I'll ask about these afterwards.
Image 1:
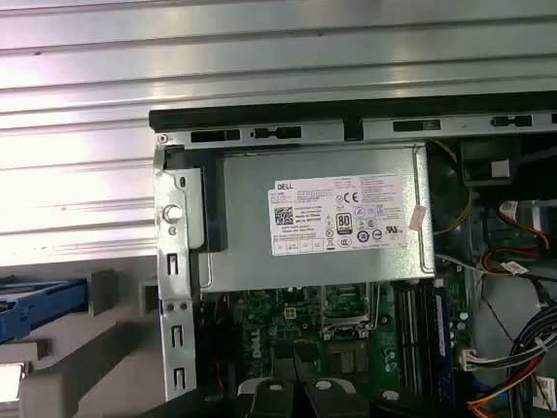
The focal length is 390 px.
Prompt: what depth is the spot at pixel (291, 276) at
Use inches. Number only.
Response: 9

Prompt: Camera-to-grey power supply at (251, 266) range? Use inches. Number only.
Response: 9

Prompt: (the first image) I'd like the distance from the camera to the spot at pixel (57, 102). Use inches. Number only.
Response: 15

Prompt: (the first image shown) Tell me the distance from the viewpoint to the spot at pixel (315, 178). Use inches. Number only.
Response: 9

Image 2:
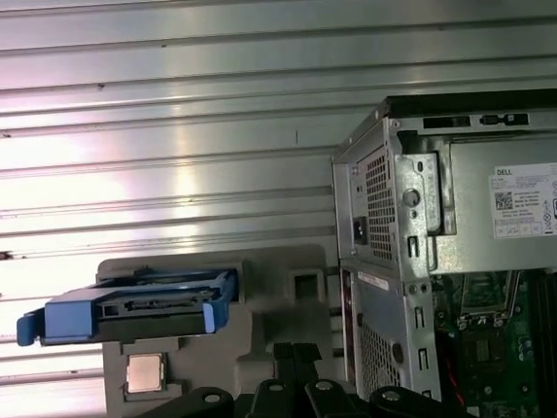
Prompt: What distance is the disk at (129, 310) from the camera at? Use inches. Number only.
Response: 9

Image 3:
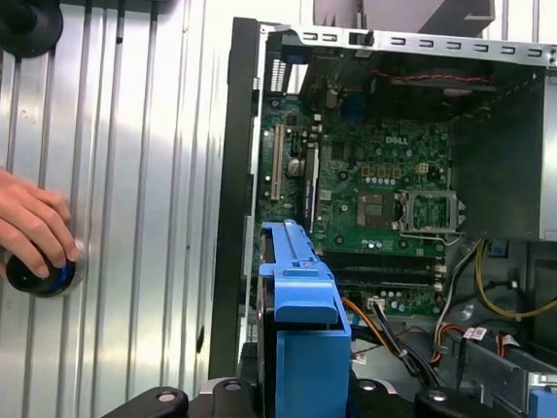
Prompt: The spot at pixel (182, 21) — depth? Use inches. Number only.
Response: 19

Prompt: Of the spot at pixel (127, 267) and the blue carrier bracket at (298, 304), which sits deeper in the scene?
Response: spot at pixel (127, 267)

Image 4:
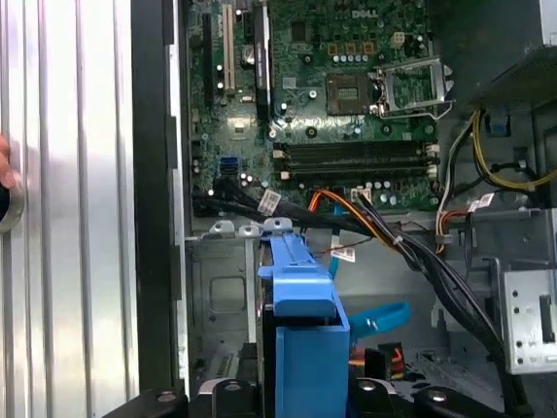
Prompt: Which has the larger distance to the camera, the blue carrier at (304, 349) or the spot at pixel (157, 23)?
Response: spot at pixel (157, 23)

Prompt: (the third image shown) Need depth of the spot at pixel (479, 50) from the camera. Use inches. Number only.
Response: 12

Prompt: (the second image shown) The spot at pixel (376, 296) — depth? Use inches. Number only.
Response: 10

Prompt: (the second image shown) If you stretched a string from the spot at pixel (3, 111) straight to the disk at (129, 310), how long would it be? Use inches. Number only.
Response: 11

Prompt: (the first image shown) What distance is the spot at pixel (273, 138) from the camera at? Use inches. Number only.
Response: 8

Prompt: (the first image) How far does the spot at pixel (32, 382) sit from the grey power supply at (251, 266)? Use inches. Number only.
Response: 6

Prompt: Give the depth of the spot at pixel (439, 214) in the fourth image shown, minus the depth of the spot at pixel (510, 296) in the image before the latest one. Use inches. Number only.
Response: -4

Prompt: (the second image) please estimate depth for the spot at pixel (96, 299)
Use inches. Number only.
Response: 9

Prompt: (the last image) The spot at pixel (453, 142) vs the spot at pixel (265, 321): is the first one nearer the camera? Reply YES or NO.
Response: NO

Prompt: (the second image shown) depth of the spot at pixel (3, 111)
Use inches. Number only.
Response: 15

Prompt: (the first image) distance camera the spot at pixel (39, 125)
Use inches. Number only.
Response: 15

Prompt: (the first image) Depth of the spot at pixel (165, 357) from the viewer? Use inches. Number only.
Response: 8

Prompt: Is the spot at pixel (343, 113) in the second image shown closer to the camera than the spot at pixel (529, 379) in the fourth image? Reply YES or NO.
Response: NO

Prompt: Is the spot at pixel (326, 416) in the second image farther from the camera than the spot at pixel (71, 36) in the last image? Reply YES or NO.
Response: NO

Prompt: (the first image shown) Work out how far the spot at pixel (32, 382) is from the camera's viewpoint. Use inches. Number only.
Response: 9

